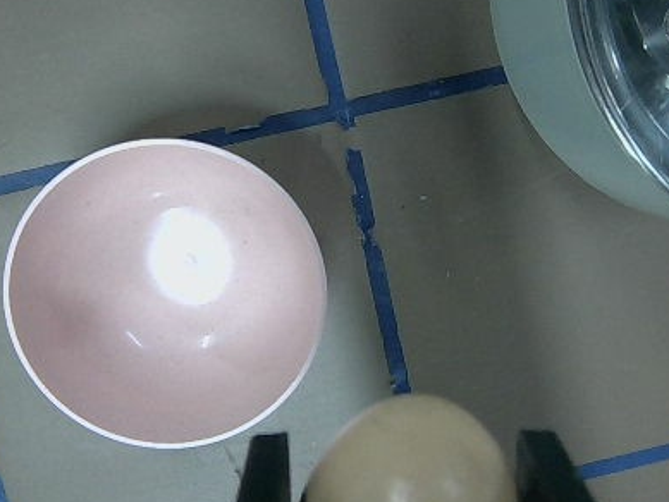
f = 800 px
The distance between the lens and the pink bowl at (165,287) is 43 cm.
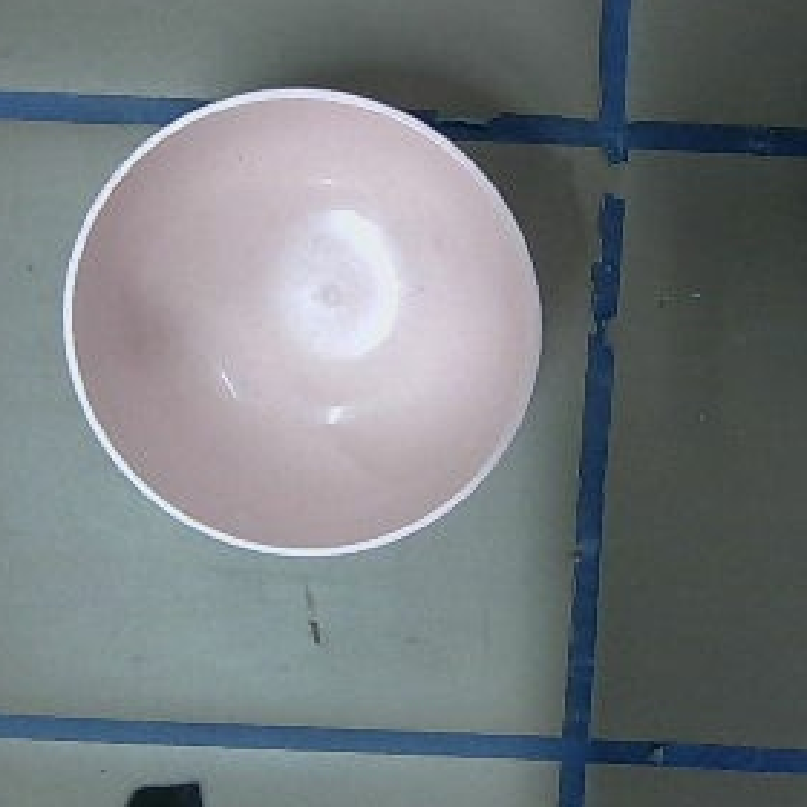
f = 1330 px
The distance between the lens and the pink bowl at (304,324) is 47 cm.
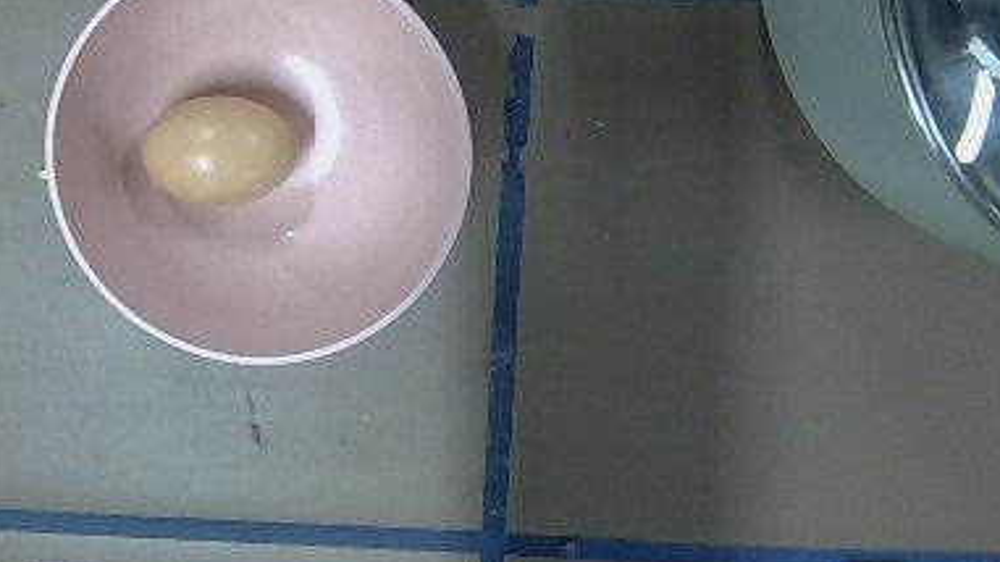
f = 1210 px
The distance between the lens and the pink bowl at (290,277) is 47 cm.
